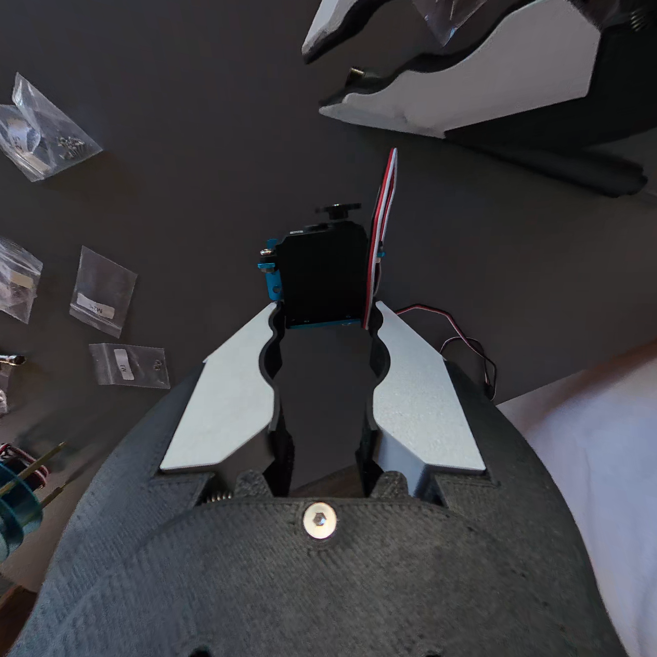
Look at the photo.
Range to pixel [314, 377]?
Maybe 22.2 centimeters.
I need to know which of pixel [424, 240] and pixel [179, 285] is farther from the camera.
Looks like pixel [179, 285].
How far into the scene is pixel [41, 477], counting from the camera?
Pixel [41, 477] sits about 30.3 centimeters away.
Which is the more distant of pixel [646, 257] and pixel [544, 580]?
The farther one is pixel [646, 257].
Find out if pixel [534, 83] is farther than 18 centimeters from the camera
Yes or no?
No
